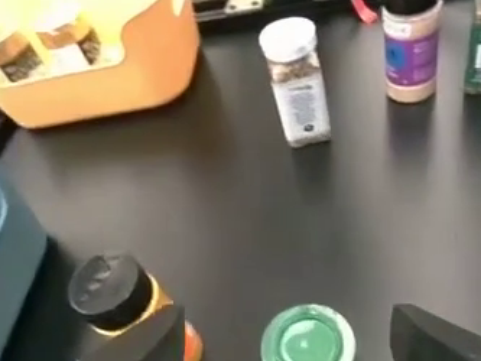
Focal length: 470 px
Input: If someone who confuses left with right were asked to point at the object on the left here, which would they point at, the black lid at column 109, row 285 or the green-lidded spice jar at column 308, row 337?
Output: the green-lidded spice jar
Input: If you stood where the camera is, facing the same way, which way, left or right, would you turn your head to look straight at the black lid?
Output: left
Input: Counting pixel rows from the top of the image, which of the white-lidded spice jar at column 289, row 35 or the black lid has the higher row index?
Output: the black lid
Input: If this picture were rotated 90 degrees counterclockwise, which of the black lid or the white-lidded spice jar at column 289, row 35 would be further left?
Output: the white-lidded spice jar
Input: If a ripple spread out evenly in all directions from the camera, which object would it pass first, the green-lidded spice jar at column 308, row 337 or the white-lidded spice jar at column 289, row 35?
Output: the green-lidded spice jar
